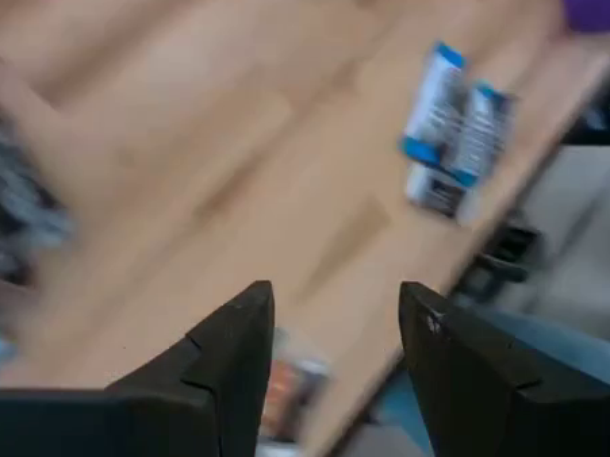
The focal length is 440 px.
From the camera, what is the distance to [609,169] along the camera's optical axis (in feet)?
7.407

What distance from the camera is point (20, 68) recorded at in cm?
21.5

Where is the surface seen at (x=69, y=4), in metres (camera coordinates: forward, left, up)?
(0.221, 0.121, 0.115)

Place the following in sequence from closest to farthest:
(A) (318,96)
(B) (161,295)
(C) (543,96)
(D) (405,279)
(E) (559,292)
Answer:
(B) (161,295), (A) (318,96), (D) (405,279), (C) (543,96), (E) (559,292)

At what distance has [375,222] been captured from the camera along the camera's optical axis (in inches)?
14.03

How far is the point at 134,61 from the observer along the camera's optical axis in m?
0.243

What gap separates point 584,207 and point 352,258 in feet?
7.622

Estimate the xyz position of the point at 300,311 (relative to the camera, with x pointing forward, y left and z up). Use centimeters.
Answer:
(33.1, 0.3, -6.3)

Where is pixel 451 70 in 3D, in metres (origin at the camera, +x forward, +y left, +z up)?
(0.361, -0.121, 0.130)

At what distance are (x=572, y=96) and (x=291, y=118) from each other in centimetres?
36.2

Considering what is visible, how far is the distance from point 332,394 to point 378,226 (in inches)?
5.66

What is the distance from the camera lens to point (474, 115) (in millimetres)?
383

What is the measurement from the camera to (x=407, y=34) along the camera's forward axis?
1.125 ft

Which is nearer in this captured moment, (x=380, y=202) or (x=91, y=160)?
(x=91, y=160)

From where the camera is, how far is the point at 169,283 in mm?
274

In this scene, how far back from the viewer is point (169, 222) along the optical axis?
268 mm

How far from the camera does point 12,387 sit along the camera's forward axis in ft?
0.776

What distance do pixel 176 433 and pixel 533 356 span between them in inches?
2.17

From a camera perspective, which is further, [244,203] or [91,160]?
[244,203]

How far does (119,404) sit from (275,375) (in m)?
0.305

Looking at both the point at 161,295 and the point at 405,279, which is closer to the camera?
the point at 161,295

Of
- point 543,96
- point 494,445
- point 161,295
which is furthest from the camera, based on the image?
point 543,96

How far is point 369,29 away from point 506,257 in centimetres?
23.7
